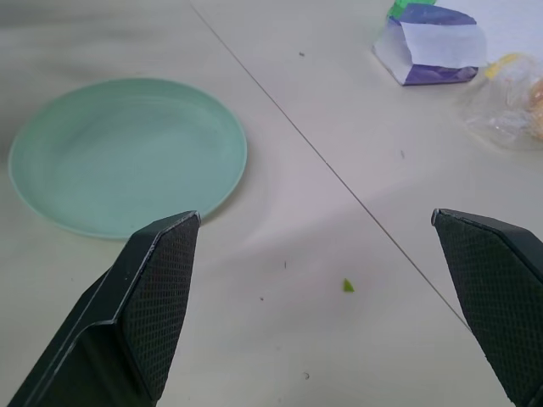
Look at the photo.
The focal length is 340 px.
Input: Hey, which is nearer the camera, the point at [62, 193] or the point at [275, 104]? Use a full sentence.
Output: Comparing the point at [62, 193] and the point at [275, 104], the smaller distance from the camera belongs to the point at [62, 193].
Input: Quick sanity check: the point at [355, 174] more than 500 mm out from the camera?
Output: No.
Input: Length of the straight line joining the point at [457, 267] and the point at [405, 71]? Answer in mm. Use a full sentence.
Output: The straight-line distance between the point at [457, 267] and the point at [405, 71] is 449 mm.
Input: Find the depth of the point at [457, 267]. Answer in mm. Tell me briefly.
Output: The point at [457, 267] is at a depth of 92 mm.
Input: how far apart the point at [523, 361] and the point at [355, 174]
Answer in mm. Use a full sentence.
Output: The real-world distance between the point at [523, 361] and the point at [355, 174] is approximately 306 mm.
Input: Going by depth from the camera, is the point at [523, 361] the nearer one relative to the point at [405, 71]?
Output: Yes.
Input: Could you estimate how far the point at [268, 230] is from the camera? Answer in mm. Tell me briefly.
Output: The point at [268, 230] sits 296 mm from the camera.
